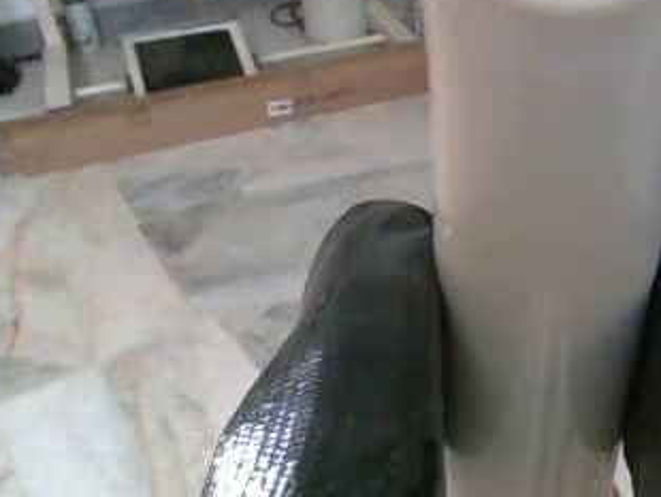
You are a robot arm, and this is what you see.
how far away is point (461, 316) from the camera in this shot
Roughly is fine.
Answer: About 3 inches.
Give the 3D distance separating point (504, 342) and point (116, 327). Roughly is fine.
Answer: About 49 inches.
What's the spatial distance between point (457, 254) and point (167, 289)? Roughly is fine.
Answer: About 50 inches.
I'd like the distance from the camera to point (165, 308). Roughly is fine.
Answer: About 51 inches.
How distant is point (461, 316) from point (165, 308)? Roughly is fine.
Answer: About 49 inches.
